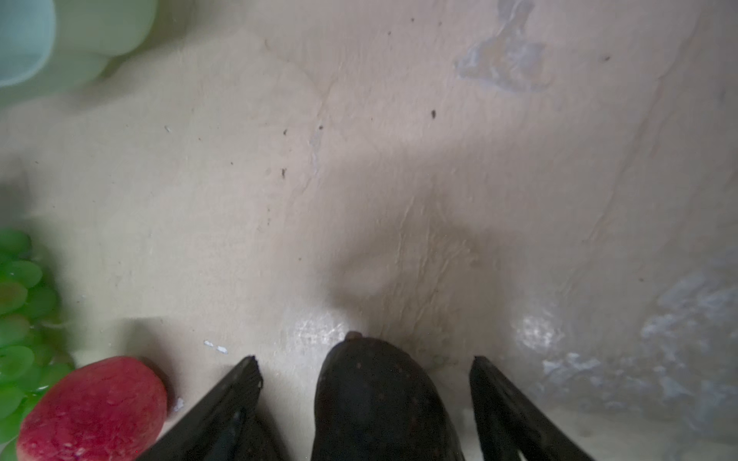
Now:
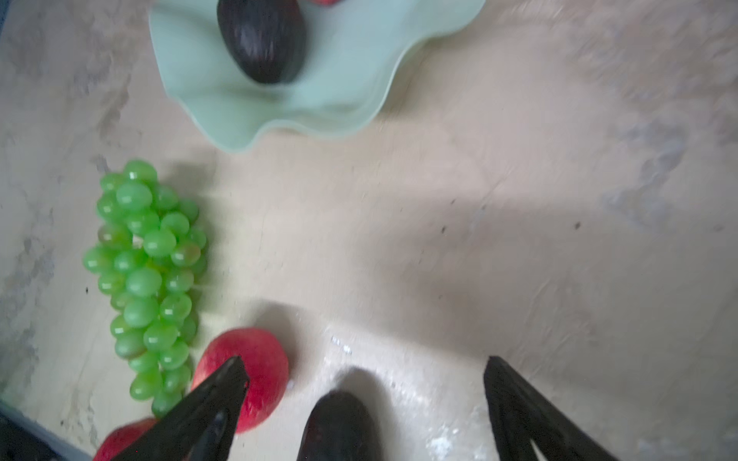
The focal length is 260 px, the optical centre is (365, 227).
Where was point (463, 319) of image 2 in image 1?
[330, 278]
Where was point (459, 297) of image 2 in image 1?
[320, 252]
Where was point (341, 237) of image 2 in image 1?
[179, 220]
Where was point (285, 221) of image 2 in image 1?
[117, 220]
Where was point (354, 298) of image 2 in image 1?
[213, 288]
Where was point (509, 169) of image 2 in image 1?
[339, 63]
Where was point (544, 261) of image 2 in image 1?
[404, 175]
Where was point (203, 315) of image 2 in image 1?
[76, 354]
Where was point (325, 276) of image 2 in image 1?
[176, 272]
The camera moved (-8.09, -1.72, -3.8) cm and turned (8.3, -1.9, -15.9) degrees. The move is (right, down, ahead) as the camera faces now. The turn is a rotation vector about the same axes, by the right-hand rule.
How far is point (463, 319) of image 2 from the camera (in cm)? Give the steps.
Match in image 1: (330, 278)
Lens distortion: small
Without the rotation = (330, 278) rotated by (-8.3, 1.9, 15.9) degrees = (319, 307)
Shift in x = 319 - 463 = -144 px
Pixels from centre = 319 - 365 = -46 px
Depth = (focal length * move right - pixels from centre * move ahead) / shift = (260 * (-8.09) - (-46) * (-3.8)) / (-144) = (-2103.4 - 174.8) / (-144) = -2278.2 / (-144) = 15.8 cm
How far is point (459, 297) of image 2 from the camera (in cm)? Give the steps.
Match in image 1: (320, 252)
Lens distortion: small
Without the rotation = (320, 252) rotated by (-8.3, 1.9, 15.9) degrees = (317, 278)
Shift in x = 317 - 459 = -142 px
Pixels from centre = 317 - 365 = -48 px
Depth = (focal length * move right - pixels from centre * move ahead) / shift = (260 * (-8.09) - (-48) * (-3.8)) / (-142) = (-2103.4 - 182.4) / (-142) = -2285.8 / (-142) = 16.1 cm
